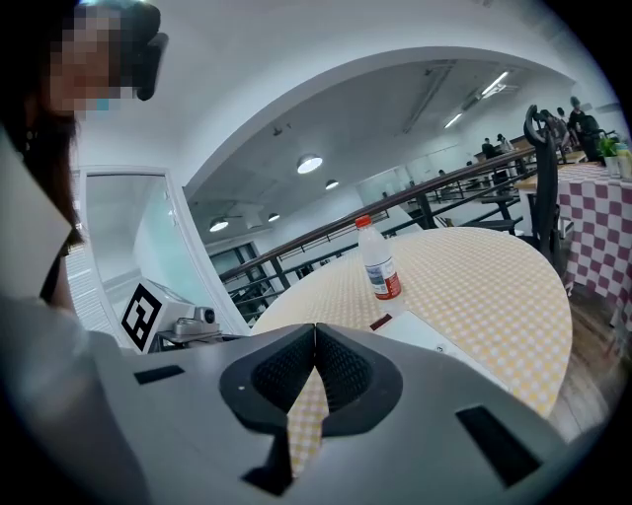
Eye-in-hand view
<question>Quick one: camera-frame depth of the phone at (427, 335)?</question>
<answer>Roughly 0.160 metres</answer>
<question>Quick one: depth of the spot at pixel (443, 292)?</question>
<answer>Roughly 0.274 metres</answer>
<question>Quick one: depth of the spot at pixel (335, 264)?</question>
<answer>Roughly 0.877 metres</answer>
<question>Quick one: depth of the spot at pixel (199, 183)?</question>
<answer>Roughly 1.487 metres</answer>
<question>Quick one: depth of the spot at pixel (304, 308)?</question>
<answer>Roughly 0.535 metres</answer>
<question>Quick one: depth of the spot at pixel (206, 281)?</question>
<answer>Roughly 1.346 metres</answer>
